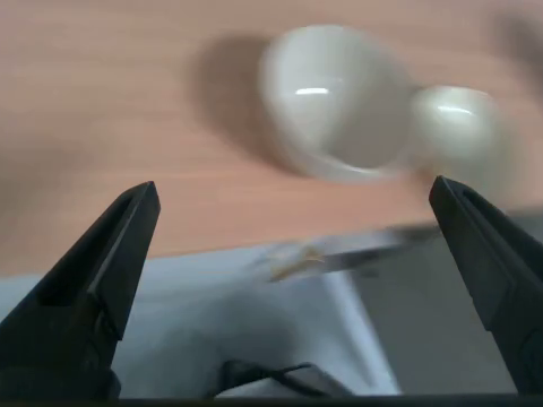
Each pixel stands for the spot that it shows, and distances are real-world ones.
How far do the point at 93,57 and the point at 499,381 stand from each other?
2.821ft

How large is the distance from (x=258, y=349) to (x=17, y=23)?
0.936 meters

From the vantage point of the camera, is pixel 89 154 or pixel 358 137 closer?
pixel 89 154

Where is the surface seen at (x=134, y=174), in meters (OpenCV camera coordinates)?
(-0.101, -0.021, 0.272)

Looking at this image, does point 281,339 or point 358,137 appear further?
point 281,339

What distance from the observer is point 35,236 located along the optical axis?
231mm

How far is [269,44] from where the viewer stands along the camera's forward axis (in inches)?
15.03

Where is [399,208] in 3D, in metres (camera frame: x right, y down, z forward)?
(0.123, 0.005, 0.357)

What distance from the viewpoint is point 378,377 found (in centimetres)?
112.4

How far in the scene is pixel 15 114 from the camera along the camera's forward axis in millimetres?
257

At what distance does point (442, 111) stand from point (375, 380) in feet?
3.096

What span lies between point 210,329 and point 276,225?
31.07 inches

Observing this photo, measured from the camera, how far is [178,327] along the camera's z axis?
3.186 feet

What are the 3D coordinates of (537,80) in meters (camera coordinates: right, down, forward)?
(0.415, -0.192, 0.579)

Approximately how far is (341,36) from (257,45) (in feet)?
0.307

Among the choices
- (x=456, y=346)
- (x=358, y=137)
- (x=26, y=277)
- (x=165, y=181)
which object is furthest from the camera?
(x=456, y=346)

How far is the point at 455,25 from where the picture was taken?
0.551 metres

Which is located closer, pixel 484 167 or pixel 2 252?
pixel 2 252

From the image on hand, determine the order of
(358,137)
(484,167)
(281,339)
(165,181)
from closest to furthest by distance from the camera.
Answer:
1. (165,181)
2. (358,137)
3. (484,167)
4. (281,339)

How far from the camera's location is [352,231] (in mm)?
327

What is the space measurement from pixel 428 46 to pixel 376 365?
0.961m

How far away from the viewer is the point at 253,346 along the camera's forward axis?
3.365 ft

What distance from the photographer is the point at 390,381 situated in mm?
1130
